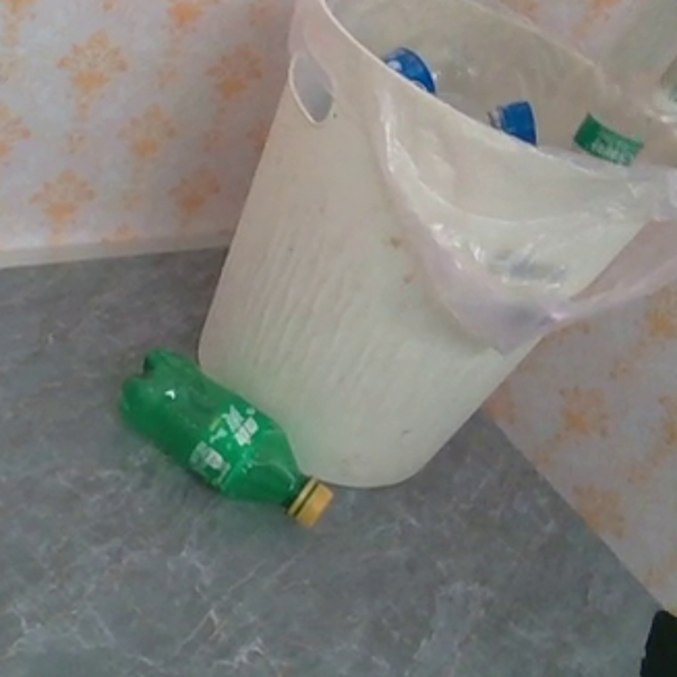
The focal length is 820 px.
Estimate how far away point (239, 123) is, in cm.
76.9
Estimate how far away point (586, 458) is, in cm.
75.4
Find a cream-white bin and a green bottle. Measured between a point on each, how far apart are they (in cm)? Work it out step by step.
Cream-white bin: pixel (400, 220), depth ≈ 45.3 cm
Green bottle: pixel (230, 444), depth ≈ 54.2 cm
Offset across the image ≈ 16.4 cm
Depth offset = 54.2 - 45.3 = 8.9 cm
Total distance = √(offset across the image² + depth offset²) = √(16.4² + 8.9²) = 18.7 cm
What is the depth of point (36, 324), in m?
0.640
